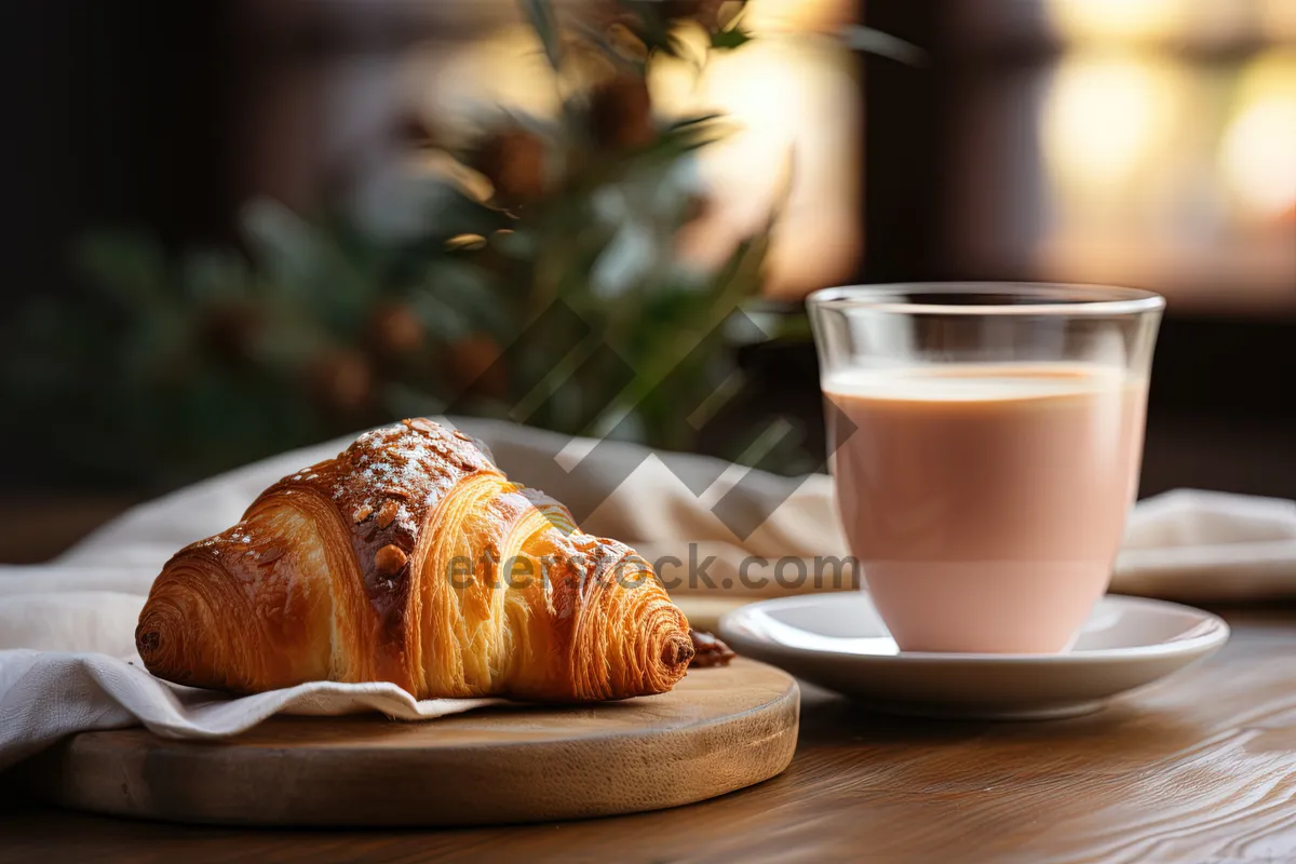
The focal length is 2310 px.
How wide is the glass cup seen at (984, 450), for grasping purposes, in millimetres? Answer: 88 millimetres
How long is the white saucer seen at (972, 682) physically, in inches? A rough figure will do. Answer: 5 inches
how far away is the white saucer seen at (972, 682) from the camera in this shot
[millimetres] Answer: 615 millimetres
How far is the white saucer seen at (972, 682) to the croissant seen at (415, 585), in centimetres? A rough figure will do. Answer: 15 centimetres
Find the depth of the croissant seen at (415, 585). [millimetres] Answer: 565 millimetres
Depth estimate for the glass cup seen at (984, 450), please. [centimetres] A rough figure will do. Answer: 65 centimetres
